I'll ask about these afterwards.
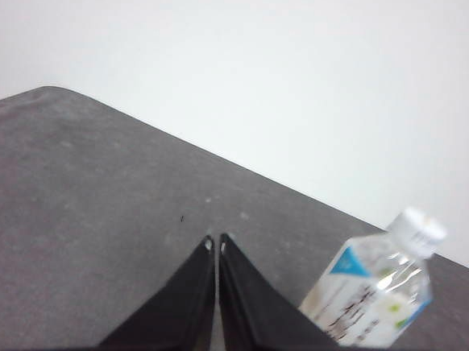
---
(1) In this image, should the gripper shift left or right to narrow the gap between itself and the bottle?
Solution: Right
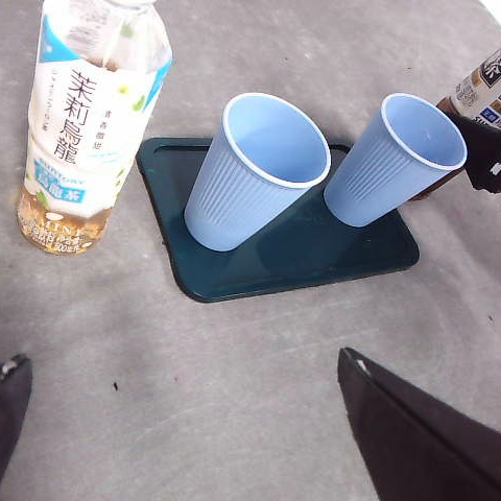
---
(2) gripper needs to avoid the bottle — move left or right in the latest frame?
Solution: Right
